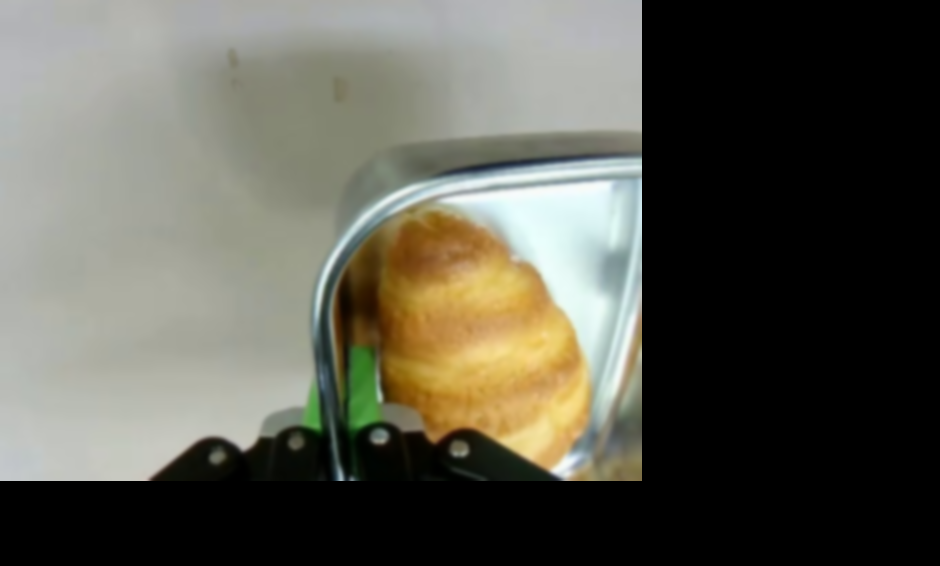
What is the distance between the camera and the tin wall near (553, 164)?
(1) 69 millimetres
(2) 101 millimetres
(2)
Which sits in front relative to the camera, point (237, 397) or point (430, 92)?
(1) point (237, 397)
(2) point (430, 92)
(2)
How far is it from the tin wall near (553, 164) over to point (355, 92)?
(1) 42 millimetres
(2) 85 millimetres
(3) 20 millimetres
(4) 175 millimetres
(4)
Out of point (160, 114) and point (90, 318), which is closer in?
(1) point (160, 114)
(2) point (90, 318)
(1)
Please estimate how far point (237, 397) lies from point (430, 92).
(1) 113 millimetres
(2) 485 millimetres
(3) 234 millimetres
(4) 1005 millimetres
(3)
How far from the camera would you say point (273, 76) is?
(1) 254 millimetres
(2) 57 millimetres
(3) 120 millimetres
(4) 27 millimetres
(1)
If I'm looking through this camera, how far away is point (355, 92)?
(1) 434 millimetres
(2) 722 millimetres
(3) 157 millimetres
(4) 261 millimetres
(4)
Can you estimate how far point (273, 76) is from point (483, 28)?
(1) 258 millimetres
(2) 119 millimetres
(2)
